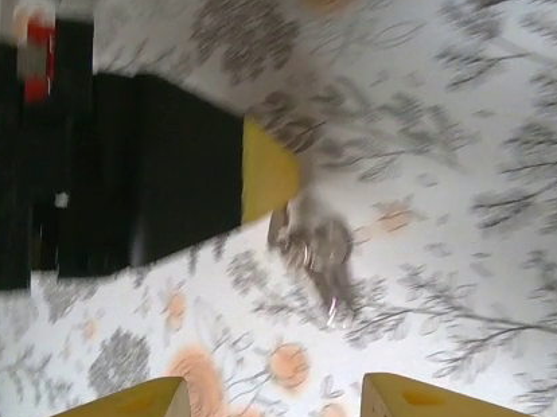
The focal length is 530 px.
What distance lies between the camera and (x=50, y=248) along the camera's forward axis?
148mm

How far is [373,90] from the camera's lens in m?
0.20

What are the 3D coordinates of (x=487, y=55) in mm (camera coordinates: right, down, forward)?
(67, -49, 168)

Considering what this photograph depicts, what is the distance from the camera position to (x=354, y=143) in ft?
0.65

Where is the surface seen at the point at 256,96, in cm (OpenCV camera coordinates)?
(-1.0, -5.1, 23.8)

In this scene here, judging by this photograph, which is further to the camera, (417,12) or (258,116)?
(258,116)

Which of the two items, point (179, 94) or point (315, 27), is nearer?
point (179, 94)

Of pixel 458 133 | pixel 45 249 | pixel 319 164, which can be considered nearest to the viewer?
pixel 45 249

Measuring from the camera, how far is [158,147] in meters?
0.15

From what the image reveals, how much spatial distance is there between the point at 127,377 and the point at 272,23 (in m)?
0.19

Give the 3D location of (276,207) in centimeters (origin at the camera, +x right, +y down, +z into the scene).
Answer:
(-0.1, 0.0, 18.3)

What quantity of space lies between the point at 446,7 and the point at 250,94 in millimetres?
94

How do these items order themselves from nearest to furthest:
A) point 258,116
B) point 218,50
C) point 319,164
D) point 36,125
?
point 36,125 → point 319,164 → point 258,116 → point 218,50

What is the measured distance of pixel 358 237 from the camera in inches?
7.48

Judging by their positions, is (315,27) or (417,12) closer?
(417,12)

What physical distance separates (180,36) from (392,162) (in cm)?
15.8

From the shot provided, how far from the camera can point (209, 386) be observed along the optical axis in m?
0.23

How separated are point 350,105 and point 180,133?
0.07 metres

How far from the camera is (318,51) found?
0.710 feet

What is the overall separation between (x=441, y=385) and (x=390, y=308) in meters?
0.03

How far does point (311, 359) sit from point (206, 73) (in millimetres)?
150

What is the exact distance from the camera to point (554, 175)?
14.9 centimetres

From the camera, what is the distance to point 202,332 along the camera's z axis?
0.24m
